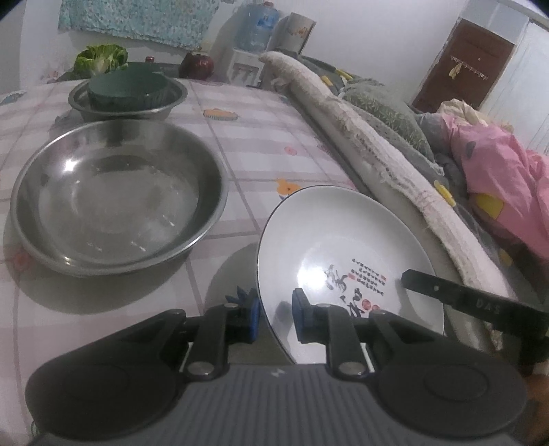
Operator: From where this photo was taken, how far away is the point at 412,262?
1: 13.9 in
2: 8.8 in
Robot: 2
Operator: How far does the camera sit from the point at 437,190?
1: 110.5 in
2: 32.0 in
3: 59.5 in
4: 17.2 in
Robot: 4
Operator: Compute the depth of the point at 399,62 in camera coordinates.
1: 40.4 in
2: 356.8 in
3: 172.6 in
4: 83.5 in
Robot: 4
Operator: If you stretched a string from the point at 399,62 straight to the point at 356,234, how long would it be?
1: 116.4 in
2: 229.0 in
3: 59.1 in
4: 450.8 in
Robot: 1
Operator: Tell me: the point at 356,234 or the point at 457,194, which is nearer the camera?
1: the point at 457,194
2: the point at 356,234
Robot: 2
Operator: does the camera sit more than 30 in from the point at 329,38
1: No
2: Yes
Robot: 2
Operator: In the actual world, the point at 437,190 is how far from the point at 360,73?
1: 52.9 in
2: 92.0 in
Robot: 2
